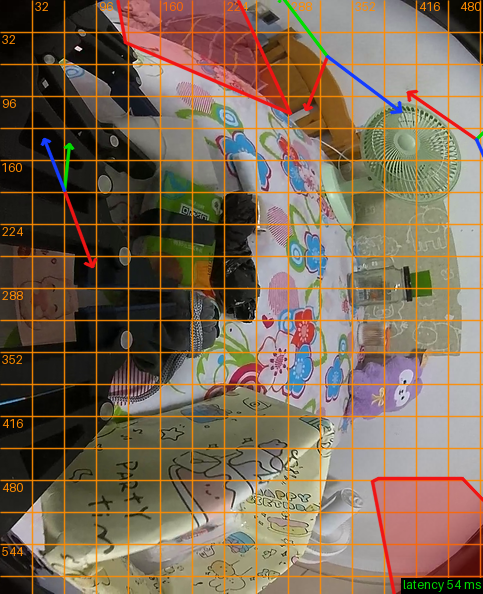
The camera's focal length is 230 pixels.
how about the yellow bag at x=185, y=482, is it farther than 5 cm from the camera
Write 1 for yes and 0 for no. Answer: 1
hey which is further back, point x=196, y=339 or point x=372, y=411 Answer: point x=372, y=411
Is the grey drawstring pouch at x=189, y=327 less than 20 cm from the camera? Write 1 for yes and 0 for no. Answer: 1
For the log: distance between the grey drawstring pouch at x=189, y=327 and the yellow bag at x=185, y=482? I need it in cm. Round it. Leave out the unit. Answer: 8
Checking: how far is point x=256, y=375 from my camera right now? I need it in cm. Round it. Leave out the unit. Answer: 22
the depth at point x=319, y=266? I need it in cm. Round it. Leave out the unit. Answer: 34
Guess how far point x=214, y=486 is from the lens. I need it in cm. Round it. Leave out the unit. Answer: 6
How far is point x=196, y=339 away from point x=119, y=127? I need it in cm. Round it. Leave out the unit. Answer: 14
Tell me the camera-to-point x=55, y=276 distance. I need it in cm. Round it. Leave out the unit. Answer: 10
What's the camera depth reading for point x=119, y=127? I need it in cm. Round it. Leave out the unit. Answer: 10
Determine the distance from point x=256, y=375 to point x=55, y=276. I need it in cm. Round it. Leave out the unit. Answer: 19
